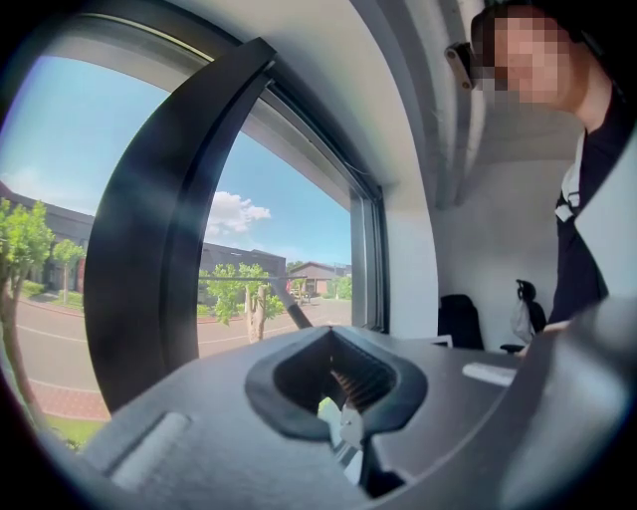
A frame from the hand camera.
the surface at (443, 175) distance from lens (inches):
35.7
point-to-point distance the surface at (390, 279)–the surface at (461, 212) (inches):
54.3
the surface at (461, 212) z distance from camera (inches):
50.7
d(the surface at (335, 142), the surface at (237, 193)) (inches):
14.7
camera range to the surface at (237, 193) (inches):
14.1
